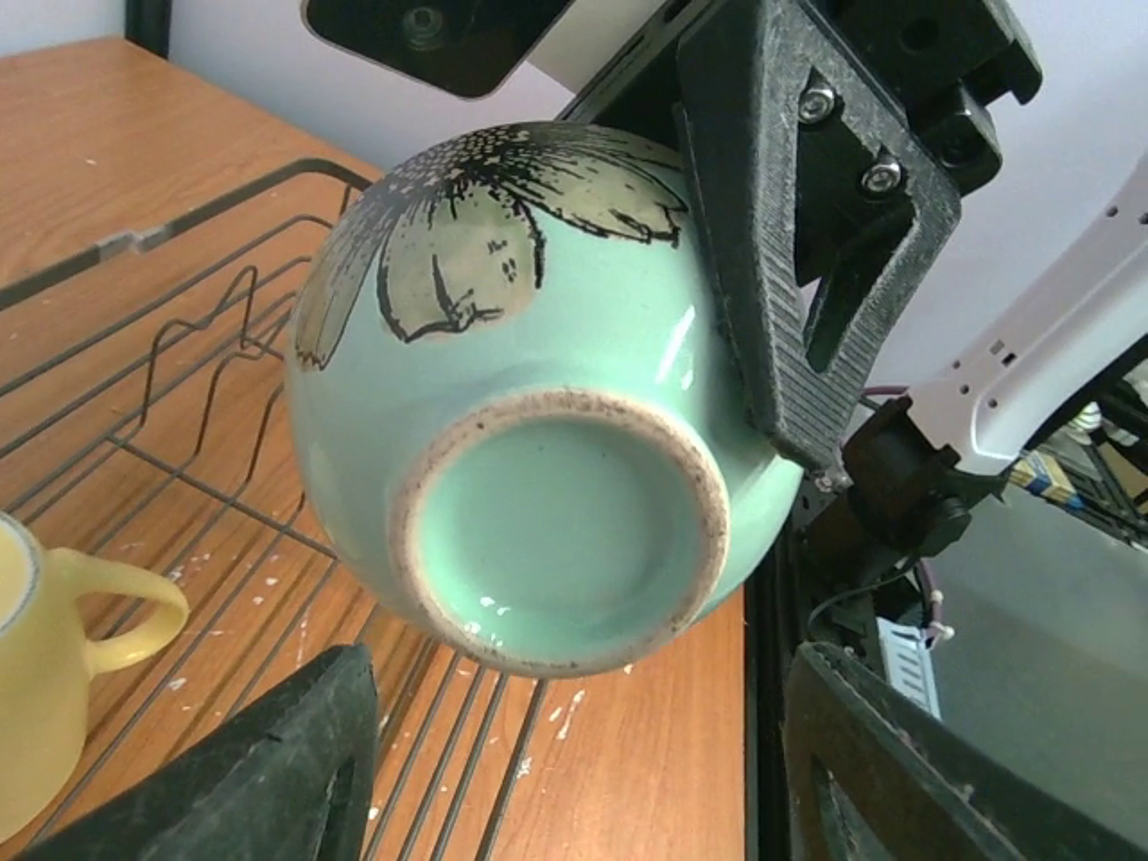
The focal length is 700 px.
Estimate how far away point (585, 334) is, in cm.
10.5
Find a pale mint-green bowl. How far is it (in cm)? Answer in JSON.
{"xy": [535, 467], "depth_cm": 10.5}
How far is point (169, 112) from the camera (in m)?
0.620
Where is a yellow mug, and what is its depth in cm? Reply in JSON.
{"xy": [49, 662], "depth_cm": 20.4}
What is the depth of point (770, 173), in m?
0.114
